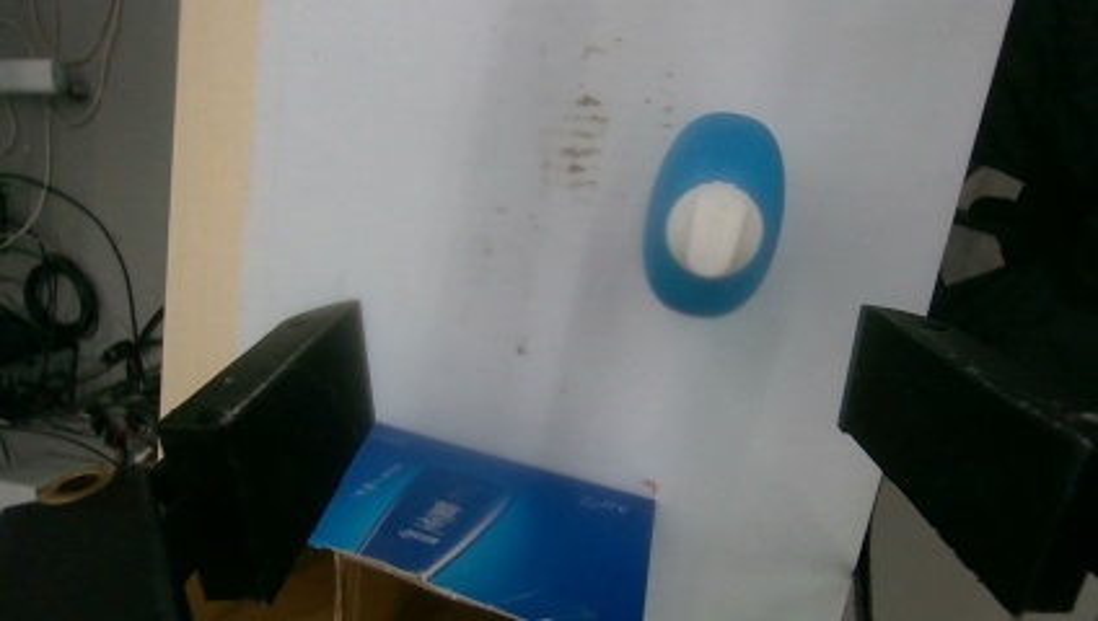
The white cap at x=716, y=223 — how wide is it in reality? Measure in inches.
1.3 in
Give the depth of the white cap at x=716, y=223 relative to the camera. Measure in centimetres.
19.0 cm
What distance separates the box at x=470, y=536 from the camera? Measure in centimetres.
31.7 cm
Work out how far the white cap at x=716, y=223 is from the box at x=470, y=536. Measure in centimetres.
22.6 cm
